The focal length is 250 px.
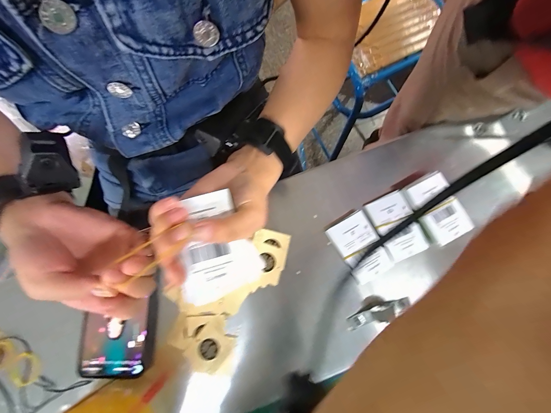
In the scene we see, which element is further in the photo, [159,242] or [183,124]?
[183,124]

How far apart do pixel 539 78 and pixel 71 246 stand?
468 millimetres

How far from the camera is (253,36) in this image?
0.564 ft

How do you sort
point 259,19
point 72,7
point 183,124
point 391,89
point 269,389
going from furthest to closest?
point 391,89
point 269,389
point 183,124
point 259,19
point 72,7

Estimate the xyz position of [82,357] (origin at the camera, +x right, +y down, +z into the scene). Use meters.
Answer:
(-0.216, 0.168, 0.276)

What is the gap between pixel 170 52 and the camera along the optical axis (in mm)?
165

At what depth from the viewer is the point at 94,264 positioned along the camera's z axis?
21.0 centimetres

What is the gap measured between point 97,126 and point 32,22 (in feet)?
0.41

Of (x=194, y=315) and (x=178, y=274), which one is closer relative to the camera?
(x=178, y=274)

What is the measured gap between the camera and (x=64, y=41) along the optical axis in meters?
0.14

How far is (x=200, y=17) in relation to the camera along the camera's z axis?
0.16 meters

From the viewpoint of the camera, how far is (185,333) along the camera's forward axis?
11.44 inches

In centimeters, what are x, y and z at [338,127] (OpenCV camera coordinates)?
(27.1, -33.9, 105.8)

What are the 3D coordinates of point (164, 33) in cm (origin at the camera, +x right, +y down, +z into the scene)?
(-6.9, -10.8, 15.4)

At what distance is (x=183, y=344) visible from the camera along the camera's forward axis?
290 mm

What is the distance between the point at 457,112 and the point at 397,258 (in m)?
0.21

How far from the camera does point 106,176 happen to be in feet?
1.28

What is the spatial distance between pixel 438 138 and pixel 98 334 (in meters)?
0.49

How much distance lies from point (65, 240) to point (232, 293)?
0.17 meters

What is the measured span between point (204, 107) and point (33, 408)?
15.25 inches

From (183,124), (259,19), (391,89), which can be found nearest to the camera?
(259,19)

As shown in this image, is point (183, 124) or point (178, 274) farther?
point (183, 124)

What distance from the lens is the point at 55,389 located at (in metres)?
0.28
